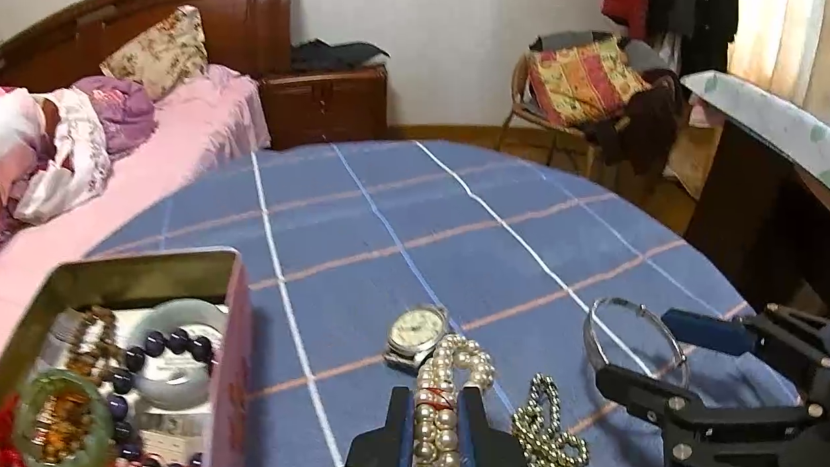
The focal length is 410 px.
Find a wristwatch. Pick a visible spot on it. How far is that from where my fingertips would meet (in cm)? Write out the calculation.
Where the fingertips would meet: at (430, 402), depth ≈ 13.1 cm
Wristwatch: at (417, 330), depth ≈ 22.4 cm
Forward = object depth - fingertip depth = 22.4 - 13.1 = 9.3 cm
Right of the fingertips ≈ -0.7 cm
Down from the fingertips ≈ -1.5 cm
Total distance = √(forward² + right² + down²) = √(9.3² + (-0.7)² + (-1.5)²) = 9.4 cm
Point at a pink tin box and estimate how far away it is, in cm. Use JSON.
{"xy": [231, 340], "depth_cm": 17.8}
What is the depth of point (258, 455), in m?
0.17
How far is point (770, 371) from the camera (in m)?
0.21
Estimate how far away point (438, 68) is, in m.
1.87
